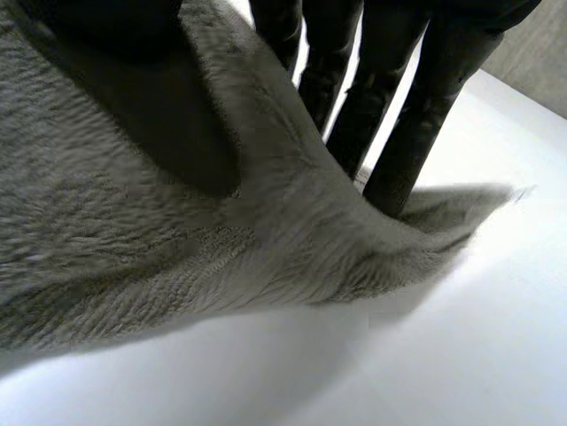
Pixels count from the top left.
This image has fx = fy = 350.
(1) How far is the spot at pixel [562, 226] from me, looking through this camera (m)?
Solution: around 0.252 meters
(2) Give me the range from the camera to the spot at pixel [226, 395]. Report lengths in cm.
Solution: around 11.6 centimeters
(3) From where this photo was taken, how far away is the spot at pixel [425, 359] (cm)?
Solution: around 14.3 centimeters
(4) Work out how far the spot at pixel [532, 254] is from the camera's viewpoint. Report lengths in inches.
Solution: around 8.5 inches
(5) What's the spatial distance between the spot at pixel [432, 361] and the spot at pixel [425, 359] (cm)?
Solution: around 0.3 centimeters
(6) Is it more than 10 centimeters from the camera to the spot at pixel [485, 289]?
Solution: yes
